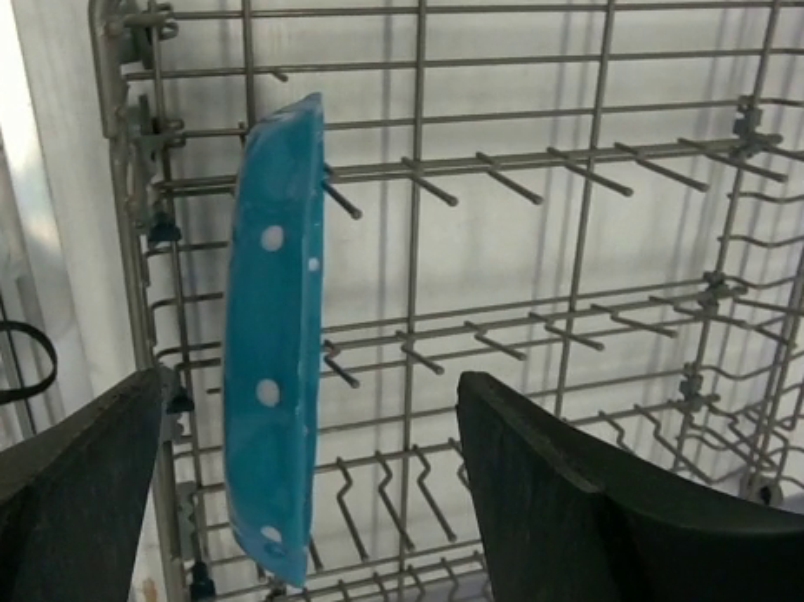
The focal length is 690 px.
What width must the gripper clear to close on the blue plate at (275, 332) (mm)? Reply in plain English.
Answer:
The blue plate at (275, 332) is approximately 29 millimeters in width.
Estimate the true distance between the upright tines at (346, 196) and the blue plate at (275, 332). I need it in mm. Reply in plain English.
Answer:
The estimated distance from the blue plate at (275, 332) to the upright tines at (346, 196) is 206 millimeters.
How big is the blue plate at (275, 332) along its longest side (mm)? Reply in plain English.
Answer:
The object referred to as the blue plate at (275, 332) is roughly 163 millimeters long.
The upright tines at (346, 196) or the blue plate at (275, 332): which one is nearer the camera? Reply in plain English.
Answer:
Of the upright tines at (346, 196) and the blue plate at (275, 332), the one in front from the camera's view is the blue plate.
